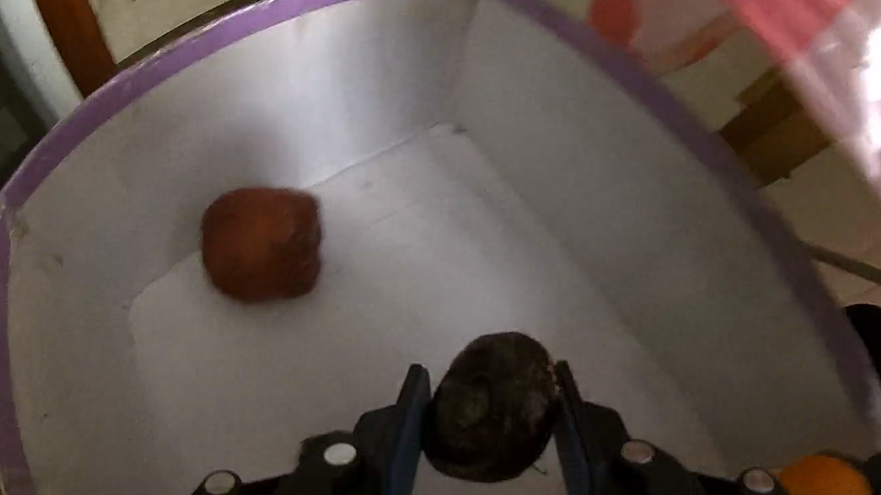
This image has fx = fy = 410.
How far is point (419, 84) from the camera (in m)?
0.209
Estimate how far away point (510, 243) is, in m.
0.227
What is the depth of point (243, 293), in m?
0.158
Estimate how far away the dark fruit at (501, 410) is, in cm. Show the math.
Actual size ≈ 3.1 cm
Endpoints: (439, 386), (551, 430)
Apparent size = sqrt((551 - 439)^2 + (430 - 386)^2) = 120 px
Depth = focal length * actual size / apparent size = 410 * 3.1 / 120 = 10.6 cm
